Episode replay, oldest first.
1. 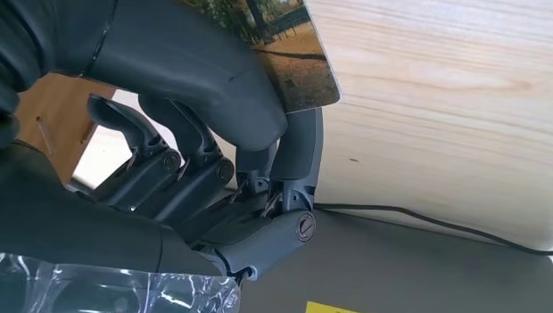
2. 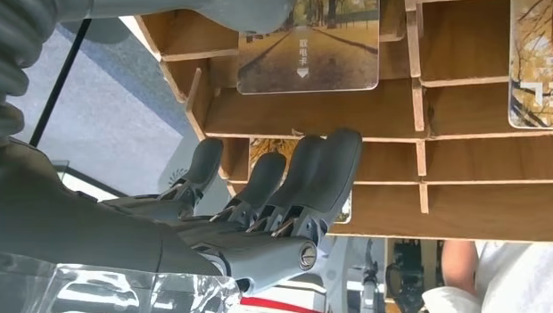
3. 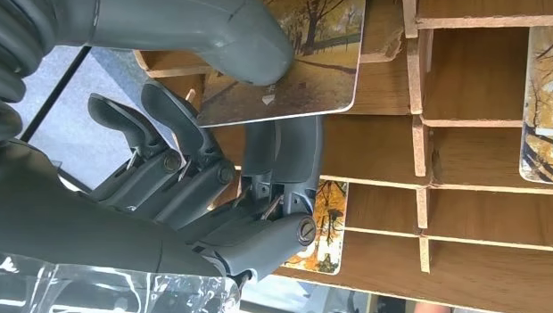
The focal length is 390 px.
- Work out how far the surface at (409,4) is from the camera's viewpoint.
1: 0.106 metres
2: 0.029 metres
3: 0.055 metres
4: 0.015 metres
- 1
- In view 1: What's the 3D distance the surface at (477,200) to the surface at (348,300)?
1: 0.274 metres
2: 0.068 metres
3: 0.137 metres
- 3
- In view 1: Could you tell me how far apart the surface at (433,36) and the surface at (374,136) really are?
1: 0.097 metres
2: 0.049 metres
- 1
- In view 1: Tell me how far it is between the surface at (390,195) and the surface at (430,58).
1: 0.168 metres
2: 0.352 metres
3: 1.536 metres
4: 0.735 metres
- 1
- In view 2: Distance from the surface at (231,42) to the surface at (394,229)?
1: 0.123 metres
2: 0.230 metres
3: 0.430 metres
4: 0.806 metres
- 1
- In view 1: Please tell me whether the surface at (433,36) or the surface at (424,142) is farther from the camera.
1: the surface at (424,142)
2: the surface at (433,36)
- 1
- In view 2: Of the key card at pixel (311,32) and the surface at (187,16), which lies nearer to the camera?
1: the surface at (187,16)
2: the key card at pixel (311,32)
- 2
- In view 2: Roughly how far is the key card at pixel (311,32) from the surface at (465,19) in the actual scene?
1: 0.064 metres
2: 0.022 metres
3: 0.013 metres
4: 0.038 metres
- 1
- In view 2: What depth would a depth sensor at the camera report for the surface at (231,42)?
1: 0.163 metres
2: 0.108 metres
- 1
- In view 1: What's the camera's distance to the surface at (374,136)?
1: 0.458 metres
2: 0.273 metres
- 2
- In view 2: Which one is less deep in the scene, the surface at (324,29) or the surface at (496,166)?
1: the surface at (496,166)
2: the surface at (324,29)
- 2
